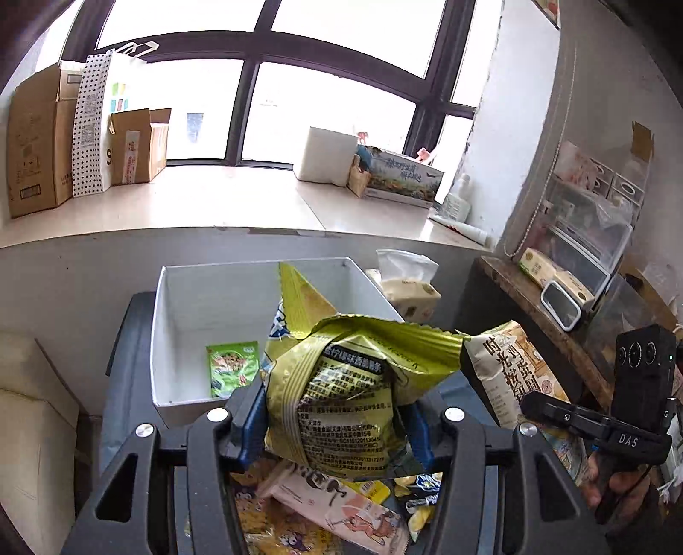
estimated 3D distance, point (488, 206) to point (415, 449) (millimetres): 836
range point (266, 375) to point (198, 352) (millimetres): 309
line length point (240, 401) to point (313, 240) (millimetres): 419
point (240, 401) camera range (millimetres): 81
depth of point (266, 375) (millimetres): 91
